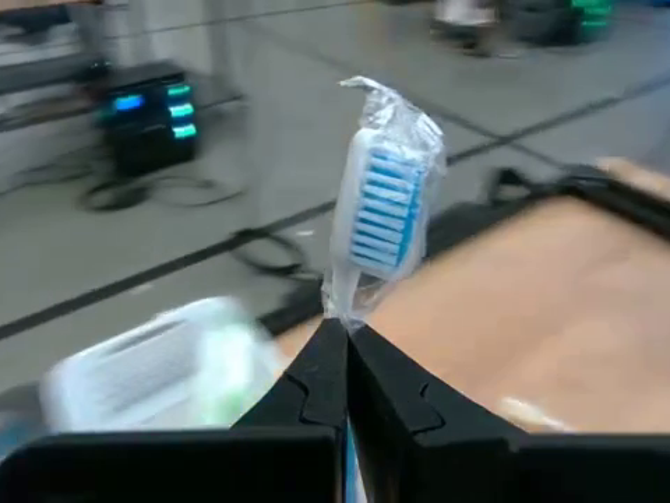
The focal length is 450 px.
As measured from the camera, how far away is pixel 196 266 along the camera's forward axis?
5.714 feet

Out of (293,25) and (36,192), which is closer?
(36,192)

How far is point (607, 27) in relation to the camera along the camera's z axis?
4.987 metres

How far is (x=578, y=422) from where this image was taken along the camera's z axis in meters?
0.411

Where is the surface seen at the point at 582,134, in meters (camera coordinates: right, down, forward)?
(1.558, -0.736, 2.973)

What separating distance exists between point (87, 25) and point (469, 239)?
7.836 feet

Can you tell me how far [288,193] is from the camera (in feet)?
7.411

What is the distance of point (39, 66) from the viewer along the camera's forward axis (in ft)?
6.843

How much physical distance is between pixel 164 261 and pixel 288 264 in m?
0.514

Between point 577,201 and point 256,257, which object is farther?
point 256,257

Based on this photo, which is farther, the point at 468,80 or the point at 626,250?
the point at 468,80

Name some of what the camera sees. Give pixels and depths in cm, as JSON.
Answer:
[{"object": "wrapped blue toothbrush", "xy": [387, 210], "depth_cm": 10.1}]

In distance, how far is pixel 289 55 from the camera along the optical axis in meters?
3.985

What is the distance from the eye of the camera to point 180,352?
1.263 feet

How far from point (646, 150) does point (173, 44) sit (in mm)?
3299

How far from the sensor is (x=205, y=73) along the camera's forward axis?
10.924 ft

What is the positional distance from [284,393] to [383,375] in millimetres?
18

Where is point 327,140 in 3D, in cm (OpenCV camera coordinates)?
(-5.2, -67.2, 275.1)
